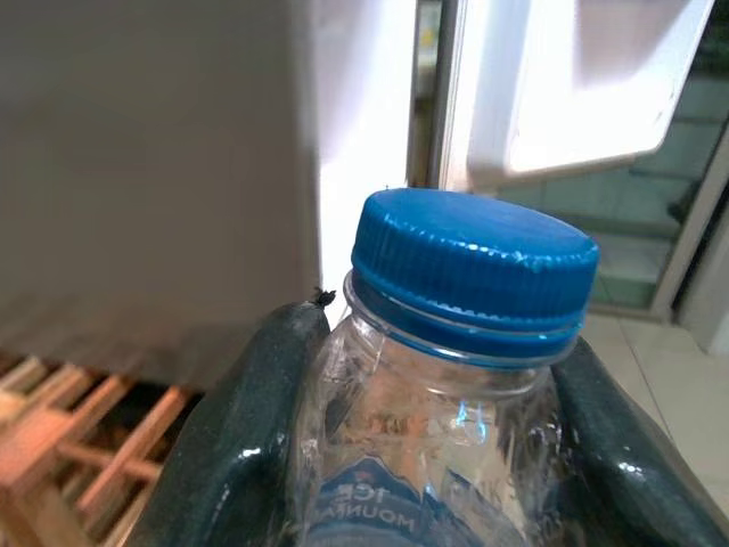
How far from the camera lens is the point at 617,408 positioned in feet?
0.205

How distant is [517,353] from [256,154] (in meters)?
0.186

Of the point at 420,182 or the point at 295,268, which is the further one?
the point at 420,182

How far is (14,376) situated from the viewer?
0.998 ft

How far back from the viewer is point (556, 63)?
1.861 ft

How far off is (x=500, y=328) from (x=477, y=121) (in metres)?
0.523

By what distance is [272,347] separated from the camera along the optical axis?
71 mm

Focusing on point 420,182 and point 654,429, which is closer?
point 654,429

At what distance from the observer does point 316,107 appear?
0.214 m

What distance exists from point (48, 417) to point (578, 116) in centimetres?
64.5

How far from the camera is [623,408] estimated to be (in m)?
0.063

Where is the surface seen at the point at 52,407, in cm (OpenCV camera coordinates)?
(-19.9, 8.5, 28.7)

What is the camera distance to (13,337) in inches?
12.45

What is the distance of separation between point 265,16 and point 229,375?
16.9 cm

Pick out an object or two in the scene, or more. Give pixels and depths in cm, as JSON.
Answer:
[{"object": "blue cap", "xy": [473, 263], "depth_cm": 5.5}]

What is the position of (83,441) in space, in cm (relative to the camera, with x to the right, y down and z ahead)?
(-17.5, 10.4, 28.0)

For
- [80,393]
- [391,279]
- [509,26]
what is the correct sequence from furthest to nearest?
[509,26] > [80,393] > [391,279]

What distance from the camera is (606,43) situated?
586 millimetres
